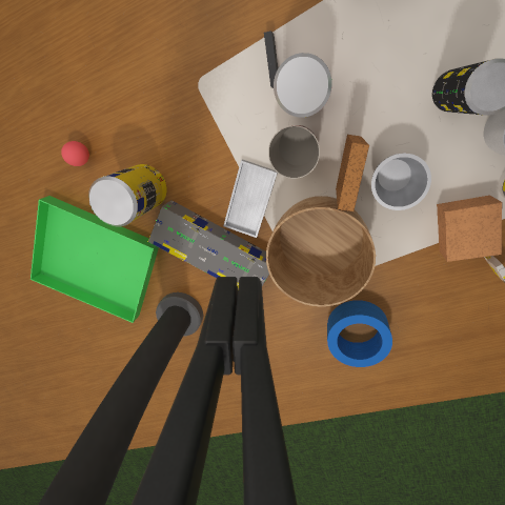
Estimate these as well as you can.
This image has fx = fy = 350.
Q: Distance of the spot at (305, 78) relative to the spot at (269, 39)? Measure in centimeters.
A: 12.3
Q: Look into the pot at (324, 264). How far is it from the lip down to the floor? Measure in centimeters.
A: 8.9
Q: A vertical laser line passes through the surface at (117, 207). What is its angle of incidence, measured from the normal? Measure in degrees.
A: 0
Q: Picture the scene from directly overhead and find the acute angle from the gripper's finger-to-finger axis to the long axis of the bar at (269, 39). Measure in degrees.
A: 81
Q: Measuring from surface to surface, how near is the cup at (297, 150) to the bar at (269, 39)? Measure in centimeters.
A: 5.5
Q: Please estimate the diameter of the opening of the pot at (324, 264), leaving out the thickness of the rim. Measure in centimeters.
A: 15.1
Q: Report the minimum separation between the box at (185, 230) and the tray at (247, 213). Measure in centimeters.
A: 0.8
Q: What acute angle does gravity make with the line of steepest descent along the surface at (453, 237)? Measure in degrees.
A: 90
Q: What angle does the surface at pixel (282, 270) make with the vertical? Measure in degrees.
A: 4
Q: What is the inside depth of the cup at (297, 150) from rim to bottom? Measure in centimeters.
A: 7.3
